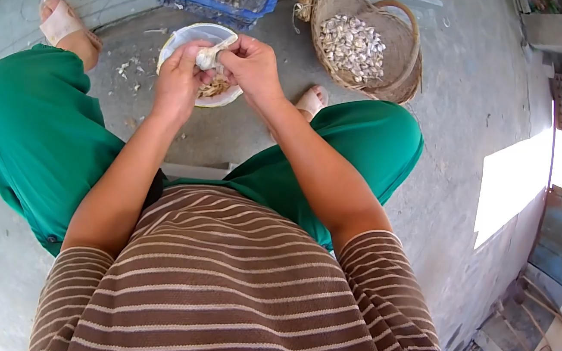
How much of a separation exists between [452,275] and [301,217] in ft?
5.927

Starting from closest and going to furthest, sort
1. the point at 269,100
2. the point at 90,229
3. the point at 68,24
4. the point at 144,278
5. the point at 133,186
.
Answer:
the point at 144,278 → the point at 90,229 → the point at 133,186 → the point at 269,100 → the point at 68,24

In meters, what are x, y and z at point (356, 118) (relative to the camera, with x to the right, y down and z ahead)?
(0.130, -0.095, 0.430)

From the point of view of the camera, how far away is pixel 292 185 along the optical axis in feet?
1.510

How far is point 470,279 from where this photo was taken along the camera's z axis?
68.50 inches

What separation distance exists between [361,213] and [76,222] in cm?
38.0

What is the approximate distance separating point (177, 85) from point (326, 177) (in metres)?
0.232

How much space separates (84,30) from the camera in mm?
437

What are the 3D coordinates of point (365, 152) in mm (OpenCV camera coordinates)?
(131, -36, 398)

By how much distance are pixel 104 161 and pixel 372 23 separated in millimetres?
943

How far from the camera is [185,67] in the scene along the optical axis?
32.1 cm

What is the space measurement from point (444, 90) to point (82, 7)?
4.747 feet

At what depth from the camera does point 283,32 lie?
75.9 cm

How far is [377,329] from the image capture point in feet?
0.670

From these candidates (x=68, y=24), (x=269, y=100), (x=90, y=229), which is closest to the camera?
(x=90, y=229)

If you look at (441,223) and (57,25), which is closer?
(57,25)

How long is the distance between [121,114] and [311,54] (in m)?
0.633

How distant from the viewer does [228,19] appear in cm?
55.3

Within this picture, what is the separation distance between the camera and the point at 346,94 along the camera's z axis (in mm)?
875

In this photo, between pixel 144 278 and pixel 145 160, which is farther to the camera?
pixel 145 160

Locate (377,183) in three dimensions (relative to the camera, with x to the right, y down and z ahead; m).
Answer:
(0.153, 0.011, 0.404)

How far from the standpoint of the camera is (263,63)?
1.108 feet

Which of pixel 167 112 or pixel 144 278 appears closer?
pixel 144 278
